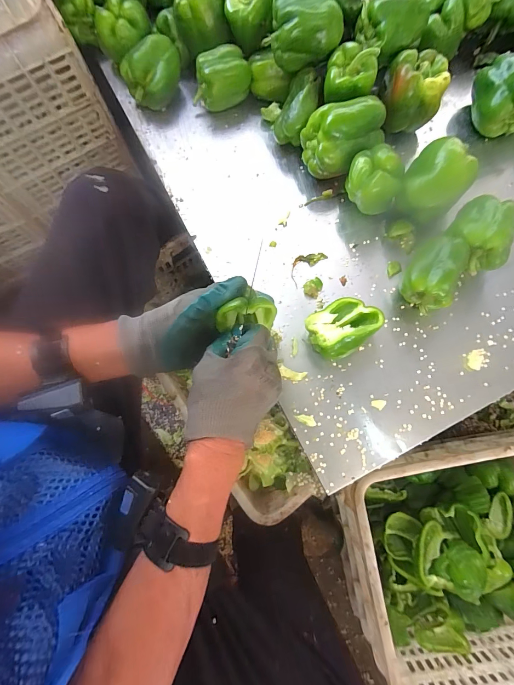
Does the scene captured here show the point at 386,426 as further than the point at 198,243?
No

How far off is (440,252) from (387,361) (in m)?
0.161

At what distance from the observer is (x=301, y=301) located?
1.555 ft

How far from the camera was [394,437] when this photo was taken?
0.415 m

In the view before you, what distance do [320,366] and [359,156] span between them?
316 millimetres

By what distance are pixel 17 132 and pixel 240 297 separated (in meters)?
0.615

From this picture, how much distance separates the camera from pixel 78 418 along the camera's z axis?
405 millimetres

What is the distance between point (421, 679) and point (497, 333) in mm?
571

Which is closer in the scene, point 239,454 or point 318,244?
point 239,454

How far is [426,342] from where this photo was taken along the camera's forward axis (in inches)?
17.72

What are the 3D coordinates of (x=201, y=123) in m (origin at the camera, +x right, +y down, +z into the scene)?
(-0.101, -0.400, 0.568)

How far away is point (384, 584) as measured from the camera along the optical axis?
0.597 meters

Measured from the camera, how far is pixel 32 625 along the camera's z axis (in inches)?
8.96

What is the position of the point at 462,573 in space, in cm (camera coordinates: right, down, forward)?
(35.5, 39.8, 53.6)

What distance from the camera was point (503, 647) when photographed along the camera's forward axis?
54.3cm

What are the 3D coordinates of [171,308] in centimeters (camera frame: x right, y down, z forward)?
(-9.6, -3.9, 35.1)

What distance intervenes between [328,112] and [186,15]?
305 mm

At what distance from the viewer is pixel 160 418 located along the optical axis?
80.5 centimetres

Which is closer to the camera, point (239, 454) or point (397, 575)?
point (239, 454)

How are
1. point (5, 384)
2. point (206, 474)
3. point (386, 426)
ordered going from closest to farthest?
1. point (206, 474)
2. point (5, 384)
3. point (386, 426)

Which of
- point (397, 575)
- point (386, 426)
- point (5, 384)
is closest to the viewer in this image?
point (5, 384)

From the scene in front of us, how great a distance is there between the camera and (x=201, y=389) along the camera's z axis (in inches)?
12.61

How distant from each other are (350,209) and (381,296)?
163 millimetres
